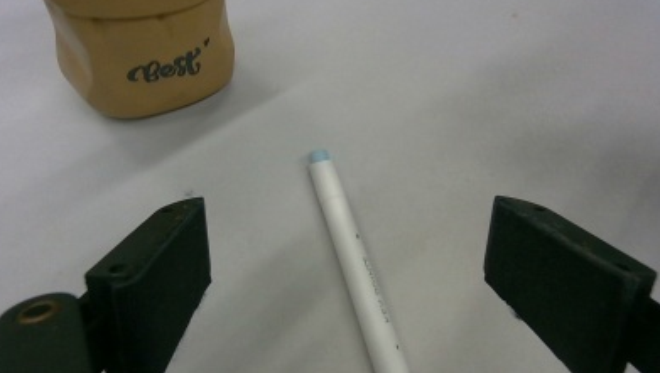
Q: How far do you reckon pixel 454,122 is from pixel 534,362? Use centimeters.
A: 13.2 centimeters
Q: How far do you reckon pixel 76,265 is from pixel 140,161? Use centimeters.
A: 5.5 centimeters
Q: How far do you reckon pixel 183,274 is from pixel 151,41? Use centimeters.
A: 11.5 centimeters
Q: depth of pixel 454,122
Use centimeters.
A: 22.3 centimeters
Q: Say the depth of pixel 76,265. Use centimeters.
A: 14.8 centimeters
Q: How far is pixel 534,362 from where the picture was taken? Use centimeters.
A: 15.8 centimeters
